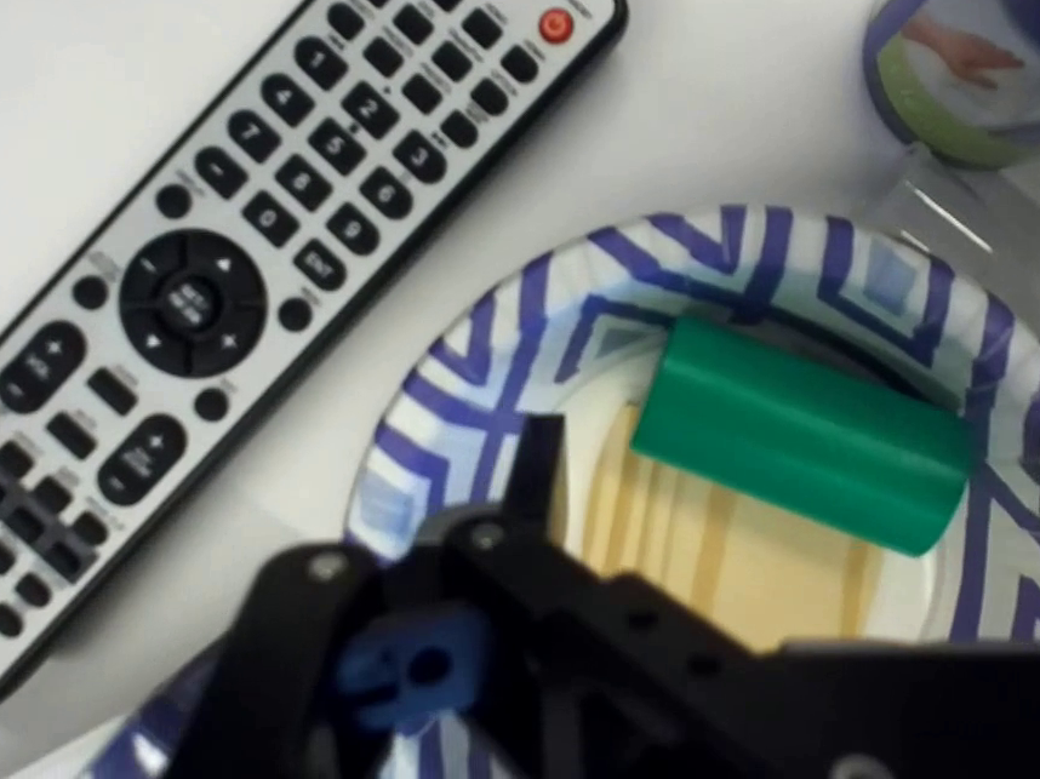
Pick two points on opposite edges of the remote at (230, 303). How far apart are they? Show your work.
True span ~ 4.9 cm
Opposite edges: (121, 203), (303, 371)
Span in pixels = sqrt((303 - 121)**2 + (371 - 203)**2) = 248 px
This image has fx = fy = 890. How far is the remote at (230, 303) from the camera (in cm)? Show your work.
Distance = focal length * true span / span in pixels = 890 * 4.9 / 248 = 17.6 cm
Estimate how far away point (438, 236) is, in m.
0.187
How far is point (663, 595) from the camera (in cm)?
9.6
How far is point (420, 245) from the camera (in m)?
0.183
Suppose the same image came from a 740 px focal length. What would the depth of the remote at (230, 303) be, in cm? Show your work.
Distance = focal length * true span / span in pixels = 740 * 4.9 / 248 = 14.6 cm
